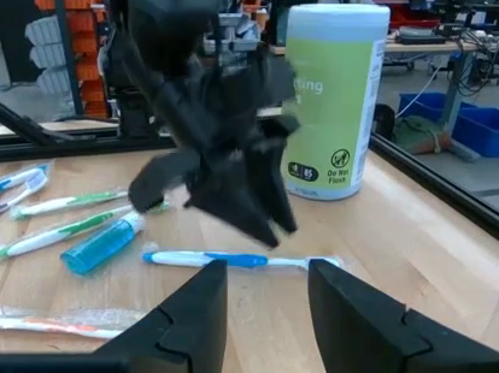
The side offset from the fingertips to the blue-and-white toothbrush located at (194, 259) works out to 4.5 centimeters to the left.
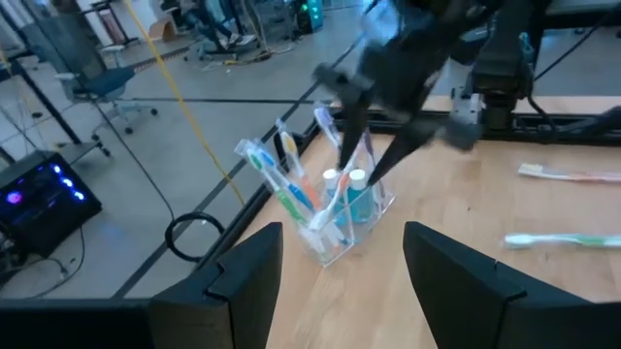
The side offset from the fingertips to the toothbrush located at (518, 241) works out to 25.7 centimeters to the right.
